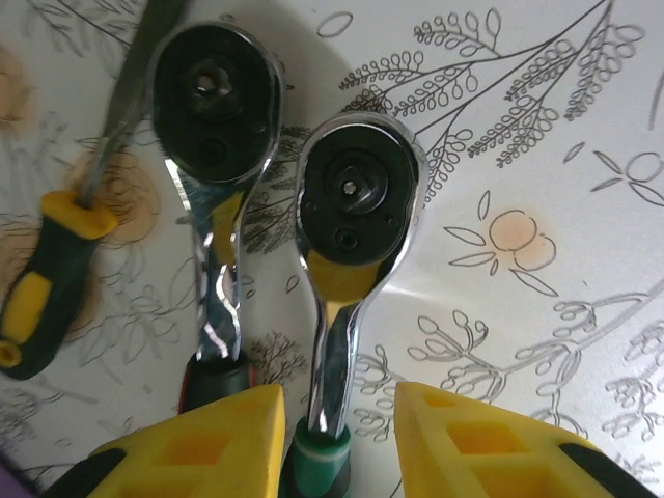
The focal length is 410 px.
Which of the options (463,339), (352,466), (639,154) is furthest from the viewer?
(352,466)

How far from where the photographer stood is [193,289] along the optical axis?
0.116 metres

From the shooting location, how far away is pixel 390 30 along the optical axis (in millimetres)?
84

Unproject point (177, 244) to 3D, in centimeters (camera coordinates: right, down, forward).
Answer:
(-4.3, -0.1, 11.1)

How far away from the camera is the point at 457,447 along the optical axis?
0.064 meters

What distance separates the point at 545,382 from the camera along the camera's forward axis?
0.109 metres

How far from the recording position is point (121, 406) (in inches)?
5.43

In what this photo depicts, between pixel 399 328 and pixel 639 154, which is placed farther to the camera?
pixel 399 328

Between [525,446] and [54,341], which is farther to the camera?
[54,341]

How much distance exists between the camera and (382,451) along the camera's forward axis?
0.127m

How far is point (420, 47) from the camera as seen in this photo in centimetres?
8.5

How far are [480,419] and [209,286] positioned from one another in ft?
0.223

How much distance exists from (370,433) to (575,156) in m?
0.095

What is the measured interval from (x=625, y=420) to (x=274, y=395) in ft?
0.317

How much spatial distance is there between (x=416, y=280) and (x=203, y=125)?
0.203 feet

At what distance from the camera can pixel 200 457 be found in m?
0.068

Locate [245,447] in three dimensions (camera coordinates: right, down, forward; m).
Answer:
(-0.014, 0.032, 0.064)

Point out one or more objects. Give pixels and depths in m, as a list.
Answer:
- shiny wrench [353,206]: 0.082 m
